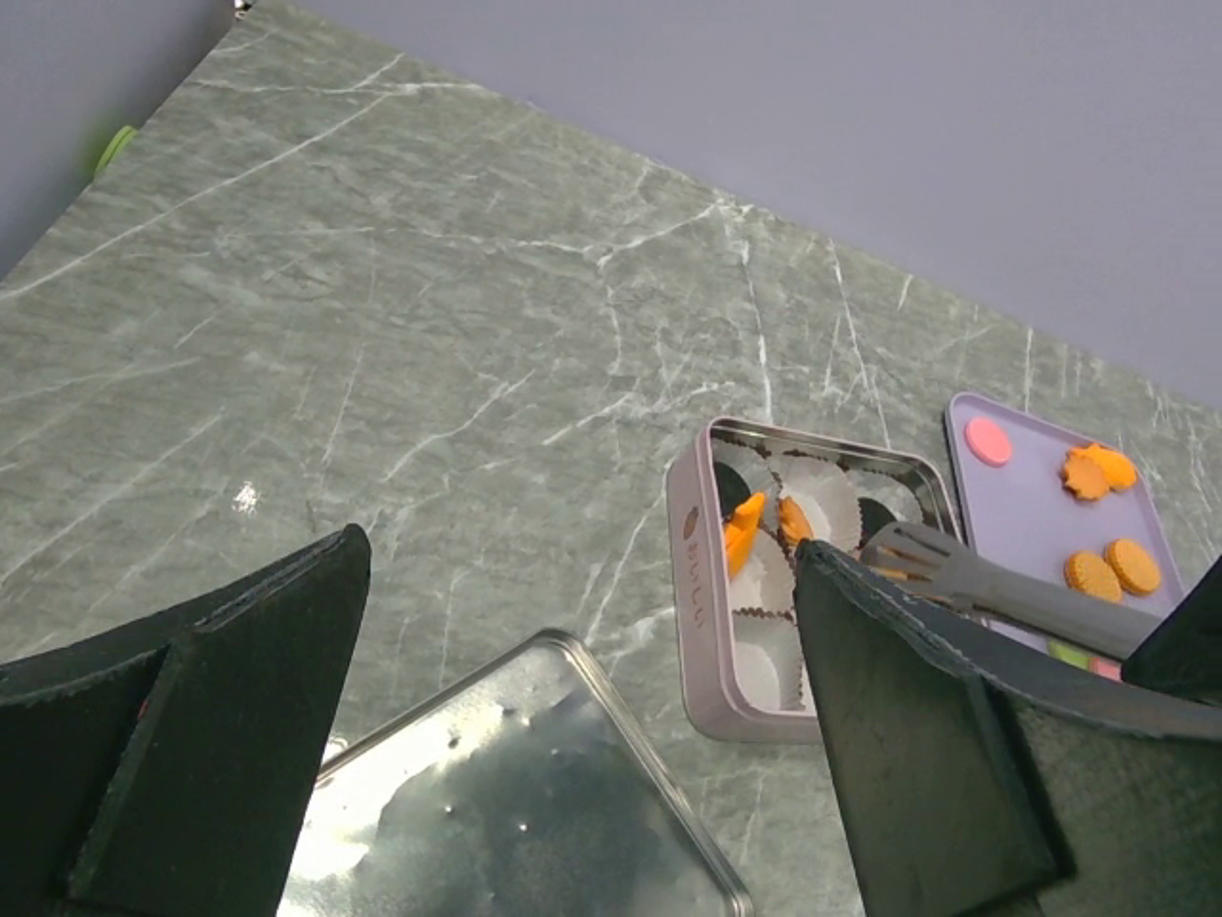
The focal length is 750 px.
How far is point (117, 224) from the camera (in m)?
0.443
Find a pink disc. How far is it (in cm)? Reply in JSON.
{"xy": [986, 438], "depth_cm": 63.1}
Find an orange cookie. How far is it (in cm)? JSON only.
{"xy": [1138, 574], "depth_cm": 60.2}
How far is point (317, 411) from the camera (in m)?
0.429
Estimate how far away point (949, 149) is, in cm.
63.6
